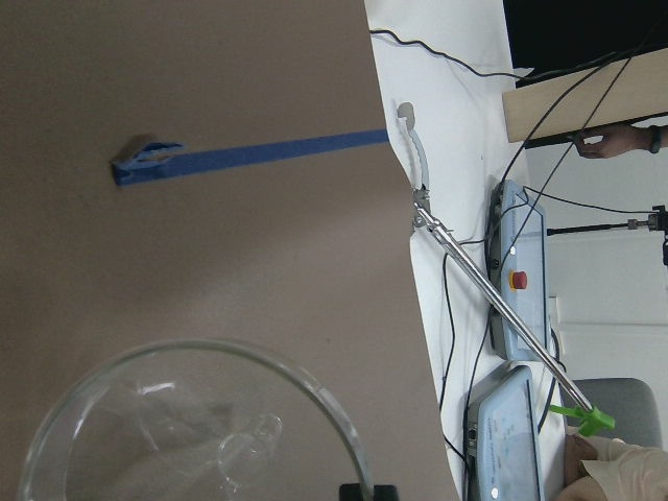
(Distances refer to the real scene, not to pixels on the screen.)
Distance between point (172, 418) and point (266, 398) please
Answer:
0.054 m
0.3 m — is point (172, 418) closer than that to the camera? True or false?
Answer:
true
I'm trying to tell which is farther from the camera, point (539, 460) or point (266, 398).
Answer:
point (539, 460)
